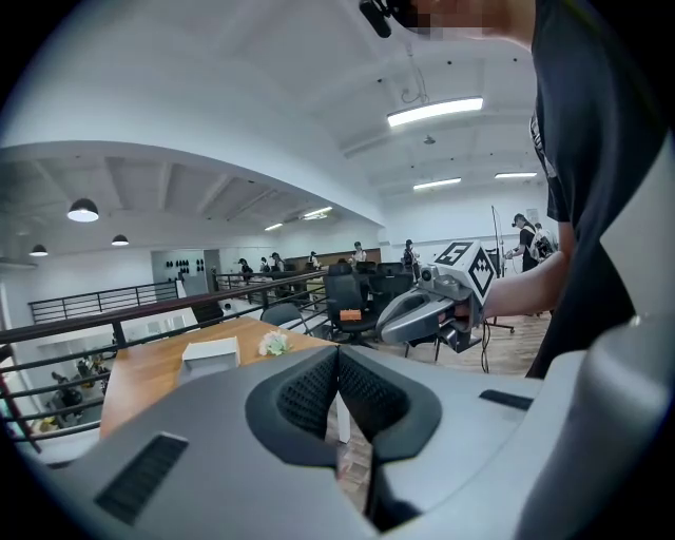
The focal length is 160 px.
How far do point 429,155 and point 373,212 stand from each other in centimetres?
225.0

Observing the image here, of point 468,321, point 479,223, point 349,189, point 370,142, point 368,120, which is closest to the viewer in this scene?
point 468,321

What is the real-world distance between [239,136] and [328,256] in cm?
520.4

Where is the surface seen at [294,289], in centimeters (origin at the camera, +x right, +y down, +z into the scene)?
(-106.4, 51.7, 387.3)

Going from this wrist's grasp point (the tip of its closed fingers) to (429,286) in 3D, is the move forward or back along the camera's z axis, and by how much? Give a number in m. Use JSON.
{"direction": "forward", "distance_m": 0.134}

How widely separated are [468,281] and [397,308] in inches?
4.42

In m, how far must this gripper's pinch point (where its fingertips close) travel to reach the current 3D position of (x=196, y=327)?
1.545

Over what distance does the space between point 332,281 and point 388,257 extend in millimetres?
4098

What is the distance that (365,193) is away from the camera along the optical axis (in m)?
4.345

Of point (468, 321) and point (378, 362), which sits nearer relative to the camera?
point (378, 362)

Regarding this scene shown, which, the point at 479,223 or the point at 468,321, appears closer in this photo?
the point at 468,321

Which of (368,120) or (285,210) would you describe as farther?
(285,210)

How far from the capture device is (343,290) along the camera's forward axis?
225.6 centimetres

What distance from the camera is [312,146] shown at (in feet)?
7.884

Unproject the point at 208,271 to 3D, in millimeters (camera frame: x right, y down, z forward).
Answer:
(-5069, 112, 5277)

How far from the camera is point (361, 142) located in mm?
2769

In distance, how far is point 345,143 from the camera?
289.1 cm

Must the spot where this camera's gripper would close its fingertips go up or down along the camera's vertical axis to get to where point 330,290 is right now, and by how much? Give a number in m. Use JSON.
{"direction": "down", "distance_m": 0.259}

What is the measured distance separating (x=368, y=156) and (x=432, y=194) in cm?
290.1

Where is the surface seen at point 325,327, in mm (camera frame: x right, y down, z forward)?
(-176, 842, 2202)

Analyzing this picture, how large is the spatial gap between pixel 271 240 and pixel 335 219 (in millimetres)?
2881

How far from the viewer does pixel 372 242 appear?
19.258 feet

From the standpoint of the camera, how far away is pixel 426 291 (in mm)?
246

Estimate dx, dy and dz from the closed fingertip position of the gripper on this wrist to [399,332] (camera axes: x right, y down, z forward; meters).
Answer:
(0.072, 0.030, 0.081)

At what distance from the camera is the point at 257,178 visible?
166.0 cm

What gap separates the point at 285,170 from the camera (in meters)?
1.892

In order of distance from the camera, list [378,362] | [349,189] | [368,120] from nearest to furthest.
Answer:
1. [378,362]
2. [368,120]
3. [349,189]
